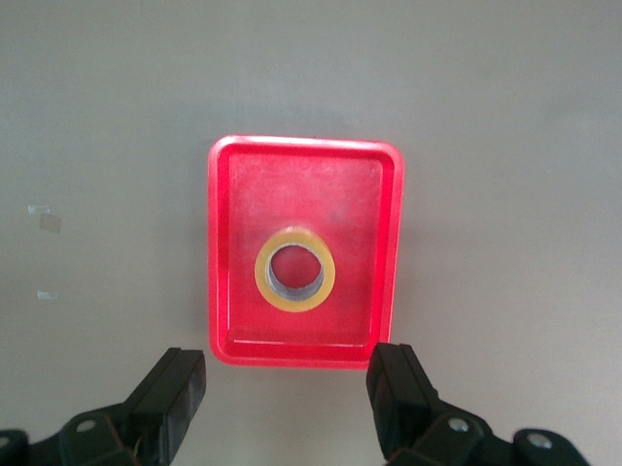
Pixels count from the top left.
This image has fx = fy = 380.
Prompt: From the camera, how far is the surface at [581, 143], in metres? Leave out the unit.
Response: 0.531

Prompt: Guess how far the surface at [430, 416] is from the lens. In metres, please. Leave out the unit.
Response: 0.153

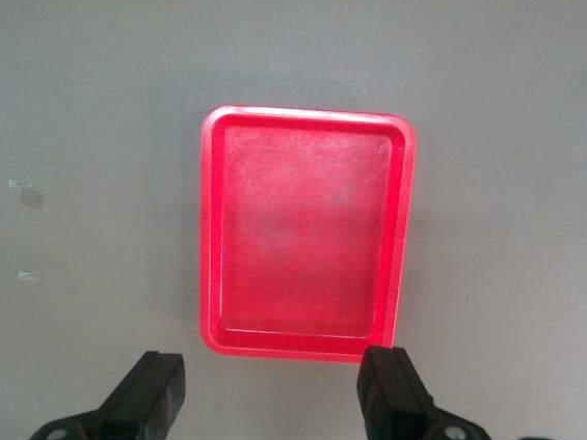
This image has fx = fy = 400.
Prompt: From the camera, how far is the surface at [455, 438], in metres? Leave out the unit.
Response: 0.116

Prompt: Guess how far the surface at [305, 303] is from the lens. In metres, please. Leave out the unit.
Response: 0.563

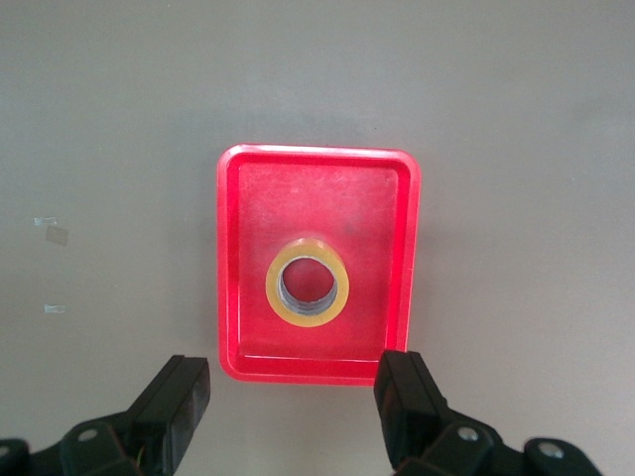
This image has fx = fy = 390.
Prompt: From the camera, how far is the surface at [81, 33], in metres? Leave out the unit.
Response: 0.497

Prompt: Guess how far the surface at [2, 303] is from the lens. In metres, please. Leave out the unit.
Response: 0.565

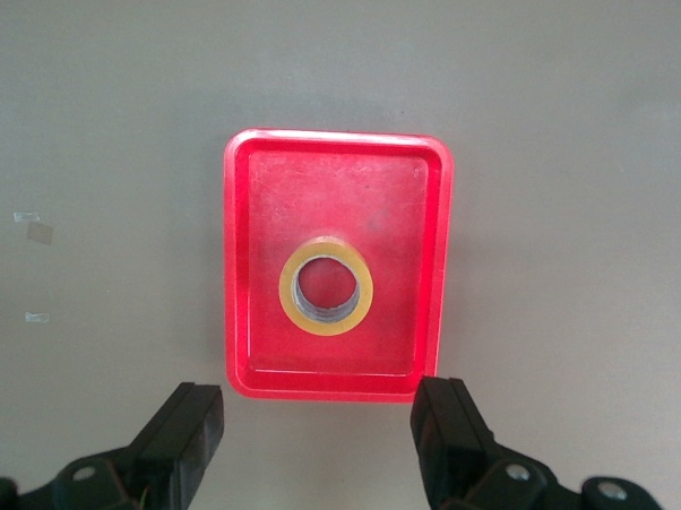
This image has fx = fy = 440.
Prompt: From the camera, how far is the surface at [59, 458], in metres? Leave out the unit.
Response: 0.612

Prompt: Guess how far the surface at [641, 174] is from the lens. In metres, please. Leave out the unit.
Response: 0.528

